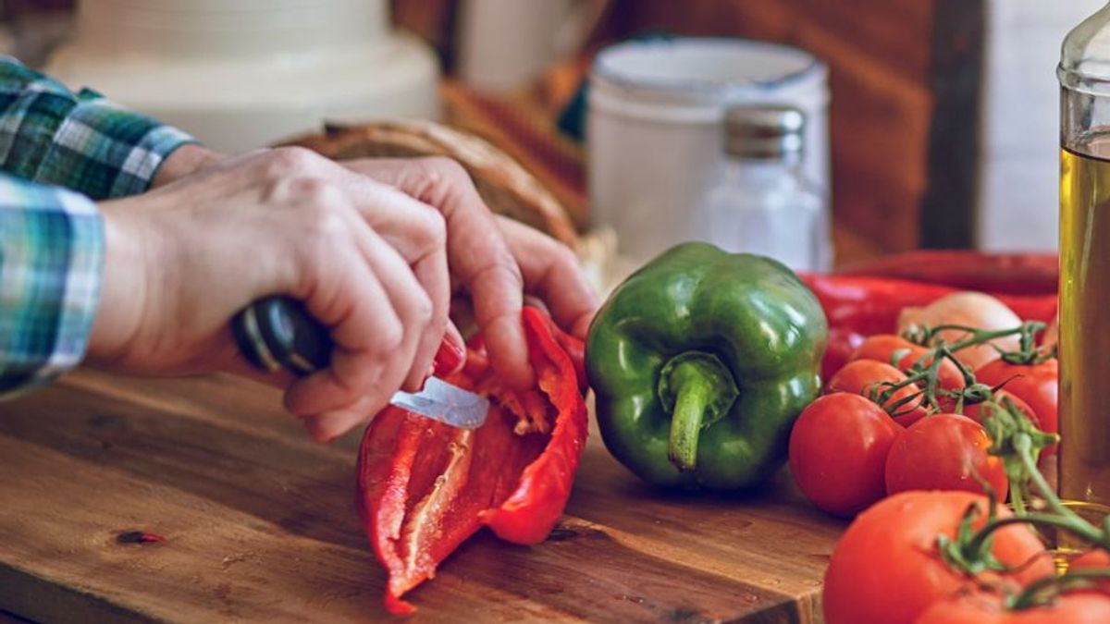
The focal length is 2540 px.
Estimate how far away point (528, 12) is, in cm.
168.4
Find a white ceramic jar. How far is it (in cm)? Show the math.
Position in the image: (684, 127)
Edges: (589, 189), (803, 51)
Size in the image = √((803 − 589)² + (189 − 51)²) = 255 px
Physical size ≈ 13.6 cm
Depth = focal length × physical size ÷ size in the image = 2540 × 13.6 ÷ 255 = 135.5 cm
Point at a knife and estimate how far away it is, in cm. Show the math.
Position in the image: (313, 352)
Edges: (233, 319), (484, 419)
Size in the image = √((484 − 233)² + (419 − 319)²) = 270 px
Physical size ≈ 9.2 cm
Depth = focal length × physical size ÷ size in the image = 2540 × 9.2 ÷ 270 = 86.5 cm
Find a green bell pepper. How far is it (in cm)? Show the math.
Position in the image: (704, 365)
Edges: (642, 476), (766, 259)
Size in the image = √((766 − 642)² + (476 − 259)²) = 250 px
Physical size ≈ 9.6 cm
Depth = focal length × physical size ÷ size in the image = 2540 × 9.6 ÷ 250 = 97.5 cm
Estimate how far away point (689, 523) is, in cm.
96.0
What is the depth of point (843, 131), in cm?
155.4
